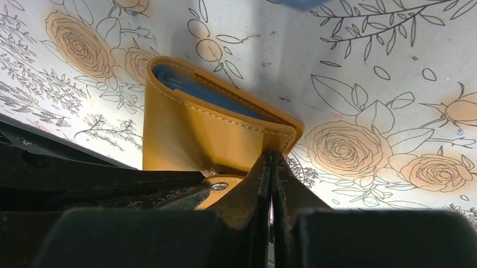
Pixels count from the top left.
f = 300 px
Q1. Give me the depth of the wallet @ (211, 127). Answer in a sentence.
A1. The camera is separated from the wallet @ (211, 127) by 134 mm.

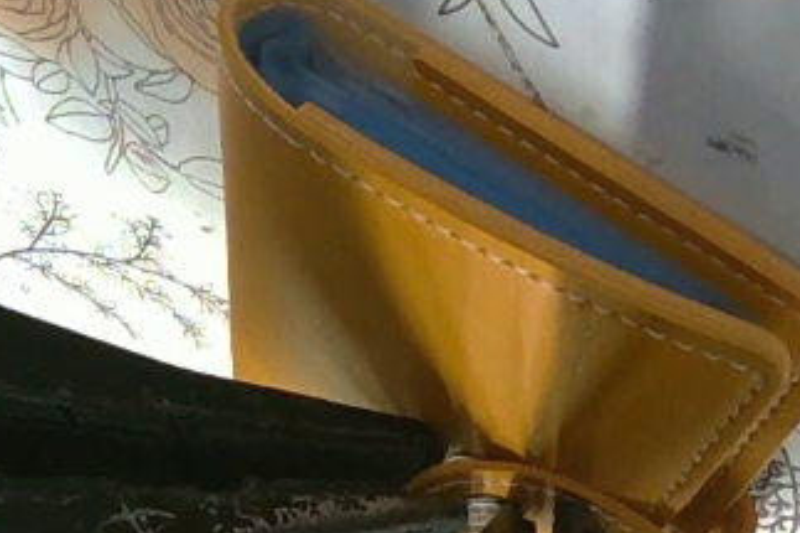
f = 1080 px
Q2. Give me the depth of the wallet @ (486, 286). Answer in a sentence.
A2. The camera is separated from the wallet @ (486, 286) by 117 mm.

